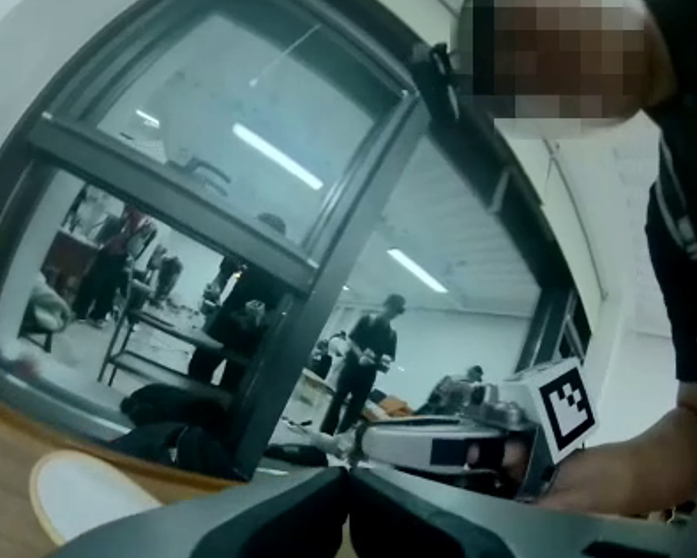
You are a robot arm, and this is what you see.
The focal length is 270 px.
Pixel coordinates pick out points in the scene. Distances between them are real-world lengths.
How long would a straight line from point x=554, y=165 to point x=542, y=158 be?

approx. 198 mm

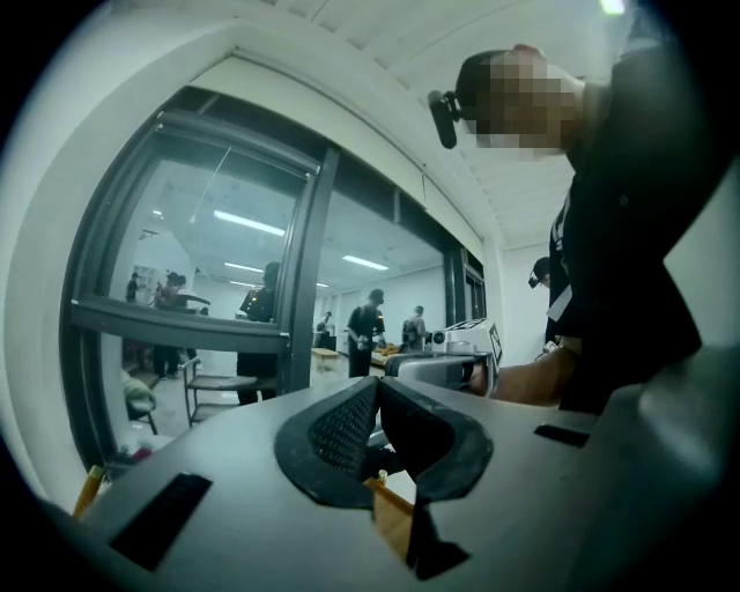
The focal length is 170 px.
How long would a straight line from point x=294, y=389 to point x=343, y=154 be?

approx. 1227 mm

